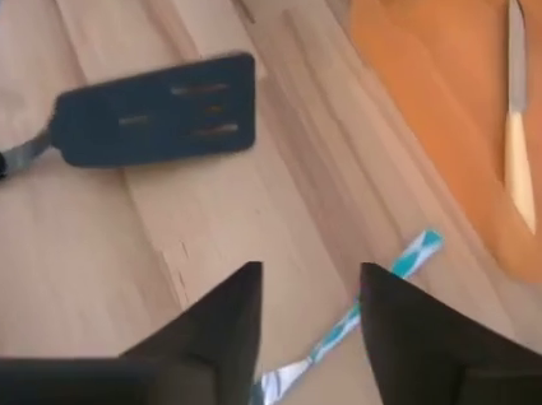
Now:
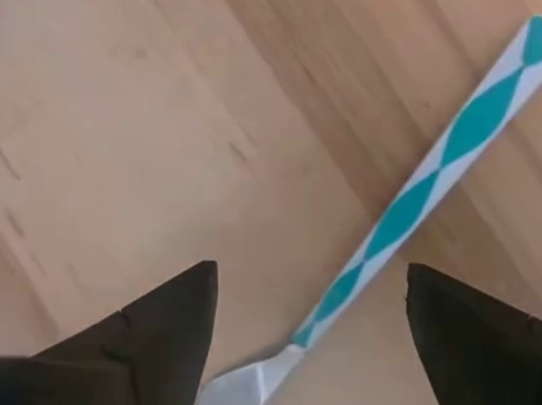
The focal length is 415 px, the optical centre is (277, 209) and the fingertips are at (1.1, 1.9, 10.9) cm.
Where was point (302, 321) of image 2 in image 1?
[315, 345]
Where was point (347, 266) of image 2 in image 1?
[340, 321]
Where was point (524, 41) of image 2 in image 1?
[422, 238]
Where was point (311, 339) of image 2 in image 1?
[318, 356]
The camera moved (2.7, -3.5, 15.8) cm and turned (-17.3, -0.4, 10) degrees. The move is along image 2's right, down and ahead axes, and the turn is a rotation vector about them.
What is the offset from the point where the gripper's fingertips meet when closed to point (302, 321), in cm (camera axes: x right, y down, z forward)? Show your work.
Same point in image 1: (315, 345)
Lens distortion: small
Corrected for the turn = (315, 345) rotated by (17.3, 0.4, -10) degrees = (327, 207)
Disparity in y = 207 - 321 = -114 px
Pixels from centre = 207 - 209 = -2 px
Depth = (focal length × move down - pixels from centre × move ahead) / disparity = (415 × (-3.5) - (-2) × 15.8) / (-114) = (-1452.5 - (-31.6)) / (-114) = -1420.9 / (-114) = 12.5 cm
Right of the camera = (x - centre x) × depth / focal length = (302 - 277) × 12.5 / 415 = 0.8 cm
Down from the camera = (y - centre y) × depth / focal length = (321 - 209) × 12.5 / 415 = 3.4 cm
Offset = (right, down, depth) - fingertips = (0.8, 3.4, 12.5) - (1.1, 1.9, 10.9) = (-0.3, 1.5, 1.6) cm
Between the fingers? no
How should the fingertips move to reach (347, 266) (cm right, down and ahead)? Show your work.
Same point in image 1: (340, 321)
Lens distortion: small
Corrected for the turn = (340, 321) rotated by (17.3, 0.4, -10) degrees = (348, 181)
Disparity in y = 181 - 266 = -85 px
Pixels from centre = 181 - 209 = -28 px
Depth = (focal length × move down - pixels from centre × move ahead) / disparity = (415 × (-3.5) - (-28) × 15.8) / (-85) = (-1452.5 - (-442.4)) / (-85) = -1010.1 / (-85) = 11.9 cm
Right of the camera = (x - centre x) × depth / focal length = (347 - 277) × 11.9 / 415 = 2.0 cm
Down from the camera = (y - centre y) × depth / focal length = (266 - 209) × 11.9 / 415 = 1.6 cm
Offset = (right, down, depth) - fingertips = (2.0, 1.6, 11.9) - (1.1, 1.9, 10.9) = (0.9, -0.3, 1.0) cm
Between the fingers? maybe
